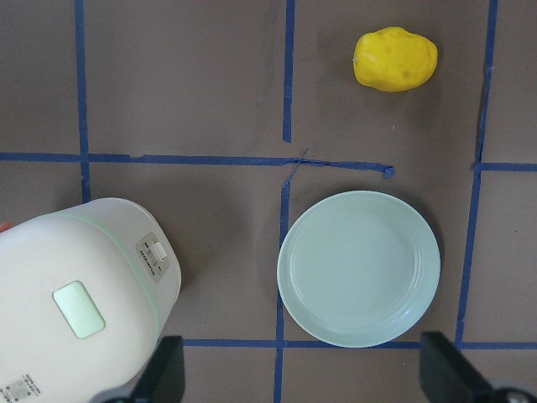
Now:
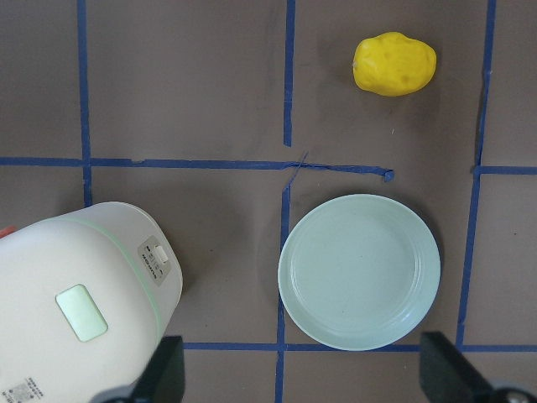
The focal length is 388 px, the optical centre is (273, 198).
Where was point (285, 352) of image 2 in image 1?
[284, 348]
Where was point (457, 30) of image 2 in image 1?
[459, 25]
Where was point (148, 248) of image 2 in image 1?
[146, 245]
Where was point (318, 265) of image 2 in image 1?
[317, 262]
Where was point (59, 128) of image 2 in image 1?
[57, 124]
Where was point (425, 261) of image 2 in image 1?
[425, 258]
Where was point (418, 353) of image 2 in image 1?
[417, 351]
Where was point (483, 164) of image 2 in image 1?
[484, 160]
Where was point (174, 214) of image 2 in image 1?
[172, 210]
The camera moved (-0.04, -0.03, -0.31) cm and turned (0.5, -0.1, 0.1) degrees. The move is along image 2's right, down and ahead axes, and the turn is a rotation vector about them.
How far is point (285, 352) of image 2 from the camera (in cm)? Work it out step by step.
In image 1: (284, 348)
Lens distortion: small
With the camera's turn undone = (284, 348) rotated by (-0.5, 0.1, -0.1) degrees = (285, 352)
Disparity in x = 285 - 285 = 0 px, too small to triangulate
Depth ≈ 51.6 cm
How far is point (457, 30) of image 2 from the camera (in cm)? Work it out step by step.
In image 1: (459, 25)
Lens distortion: small
With the camera's turn undone = (459, 25) rotated by (-0.5, 0.1, -0.1) degrees = (459, 29)
Disparity in x = 459 - 457 = 2 px, too small to triangulate
Depth ≈ 45.9 cm
